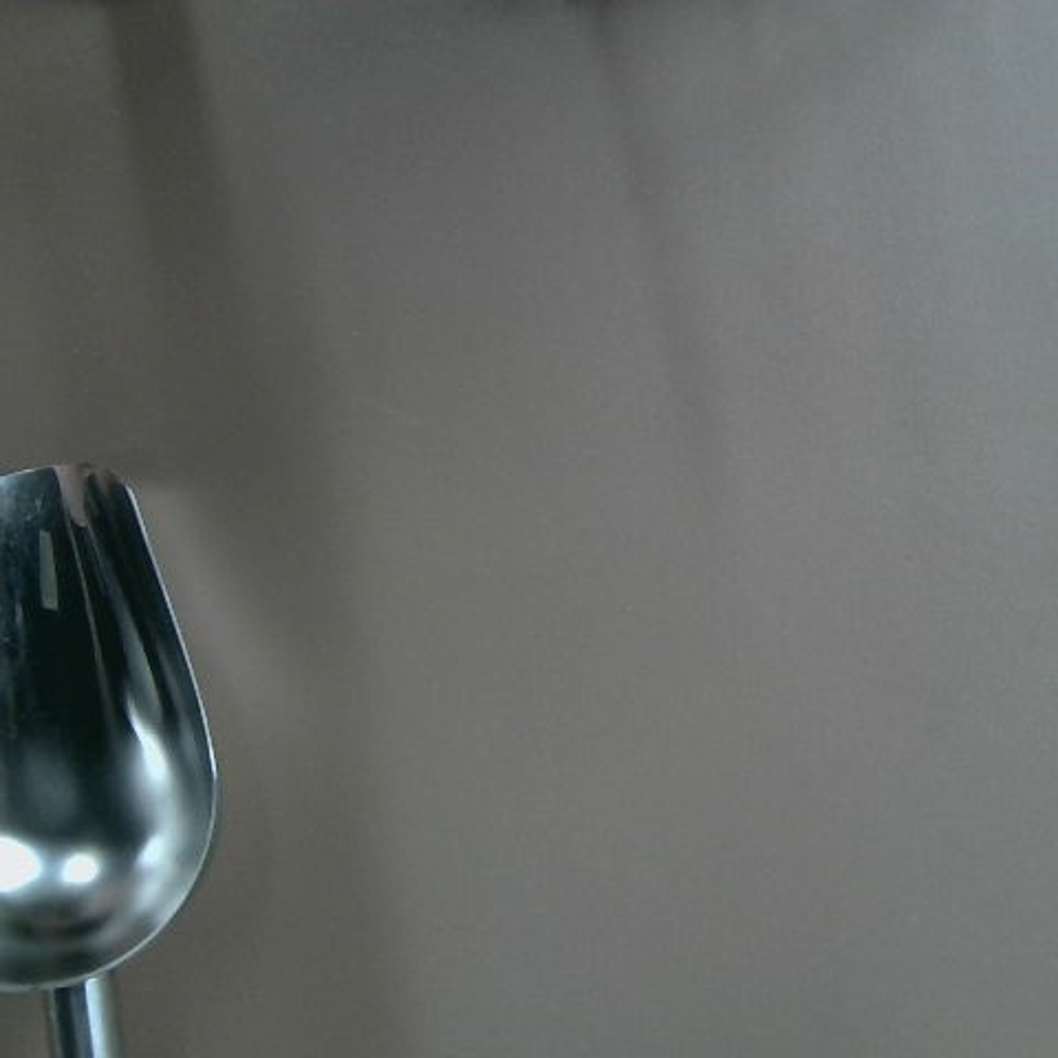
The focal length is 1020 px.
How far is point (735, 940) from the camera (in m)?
0.336
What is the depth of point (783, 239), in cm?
33.1
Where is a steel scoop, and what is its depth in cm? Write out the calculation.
Pixel: (42, 776)
Opposite edges: (29, 988), (66, 465)
Size in the image = √((66 − 29)² + (988 − 465)²) = 524 px
True size ≈ 15.0 cm
Depth = focal length × true size ÷ size in the image = 1020 × 15.0 ÷ 524 = 29.2 cm
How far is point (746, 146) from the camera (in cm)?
32.9
